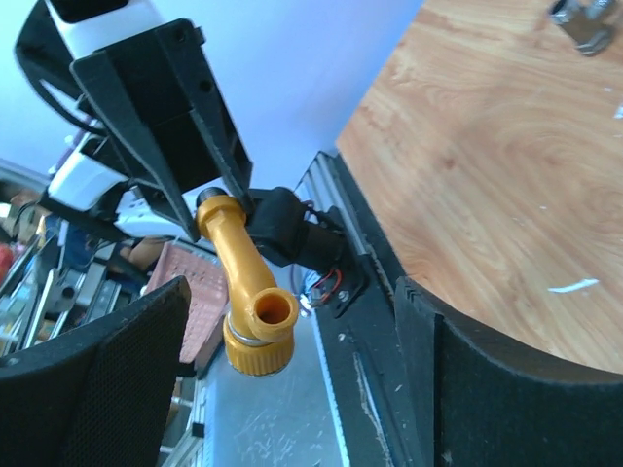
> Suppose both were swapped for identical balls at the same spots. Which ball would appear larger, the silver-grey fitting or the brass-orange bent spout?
The brass-orange bent spout
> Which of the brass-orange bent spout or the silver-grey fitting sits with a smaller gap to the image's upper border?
The silver-grey fitting
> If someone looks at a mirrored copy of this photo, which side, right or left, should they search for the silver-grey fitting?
Left
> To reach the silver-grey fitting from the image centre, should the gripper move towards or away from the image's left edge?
Away from
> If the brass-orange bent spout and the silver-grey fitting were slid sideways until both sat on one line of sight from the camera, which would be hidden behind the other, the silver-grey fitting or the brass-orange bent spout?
The silver-grey fitting
